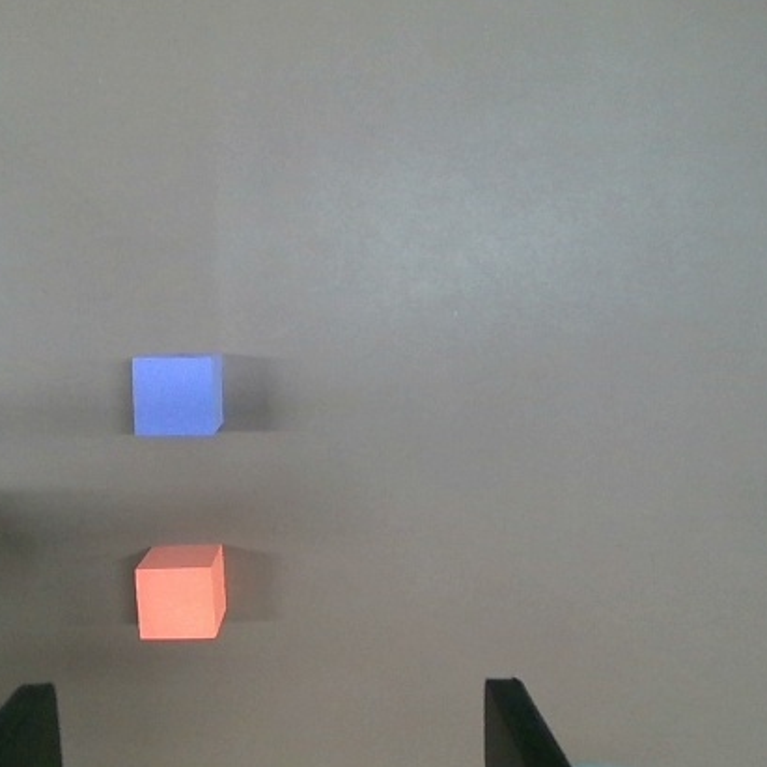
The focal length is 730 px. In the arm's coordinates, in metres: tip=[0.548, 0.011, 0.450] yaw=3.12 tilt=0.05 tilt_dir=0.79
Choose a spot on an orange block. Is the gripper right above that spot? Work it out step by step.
Orange block: at (181, 590)
Where the gripper would land: (321, 418)
Offset right in the image ≈ -0.111 m
Offset up in the image ≈ -0.130 m
Image right, in the arm's axes = (cos(yaw), sin(yaw)) = (cos(3.12), sin(3.12)) = (-1.000, 0.022)
Image up, in the arm's axes = (-sin(yaw), cos(yaw)) = (-0.022, -1.000)
Move = offset right × image right + offset up × image up = -0.111 × (-1.000, 0.022) + (-0.130) × (-0.022, -1.000) = (0.114, 0.128) m
Target = tip + move = (0.548, 0.011) + (0.114, 0.128) = (0.662, 0.139) m
Length of the move = √(0.114² + 0.128²) = 0.171 m
Lined up (within 0.02 m)? 0.171 ≥ 0.02, so no
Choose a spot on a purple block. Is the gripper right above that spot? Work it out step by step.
Purple block: at (178, 394)
Where the gripper would land: (321, 418)
Offset right in the image ≈ -0.107 m
Offset up in the image ≈ 0.028 m
Image right, in the arm's axes = (cos(yaw), sin(yaw)) = (cos(3.12), sin(3.12)) = (-1.000, 0.022)
Image up, in the arm's axes = (-sin(yaw), cos(yaw)) = (-0.022, -1.000)
Move = offset right × image right + offset up × image up = -0.107 × (-1.000, 0.022) + 0.028 × (-0.022, -1.000) = (0.106, -0.030) m
Target = tip + move = (0.548, 0.011) + (0.106, -0.030) = (0.654, -0.019) m
Length of the move = √(0.106² + (-0.030)²) = 0.110 m
Lined up (within 0.02 m)? 0.110 ≥ 0.02, so no
